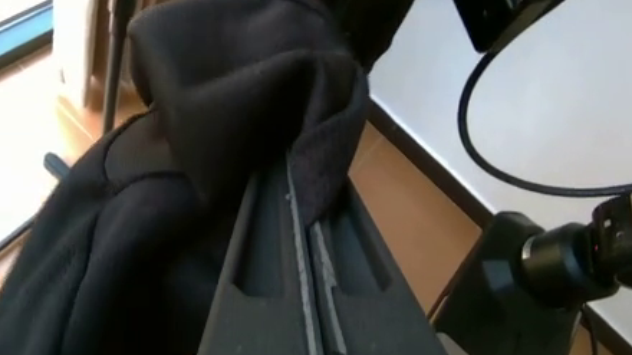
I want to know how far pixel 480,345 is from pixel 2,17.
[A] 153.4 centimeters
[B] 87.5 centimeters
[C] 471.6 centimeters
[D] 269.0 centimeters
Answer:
A
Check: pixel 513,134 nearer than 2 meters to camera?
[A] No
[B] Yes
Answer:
B
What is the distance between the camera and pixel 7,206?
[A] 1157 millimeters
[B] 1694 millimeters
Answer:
A
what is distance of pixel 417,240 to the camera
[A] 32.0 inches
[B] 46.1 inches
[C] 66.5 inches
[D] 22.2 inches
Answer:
C
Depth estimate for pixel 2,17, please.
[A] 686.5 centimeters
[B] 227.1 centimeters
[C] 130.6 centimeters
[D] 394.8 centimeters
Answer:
C
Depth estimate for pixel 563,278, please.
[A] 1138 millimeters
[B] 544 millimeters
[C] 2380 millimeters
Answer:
B
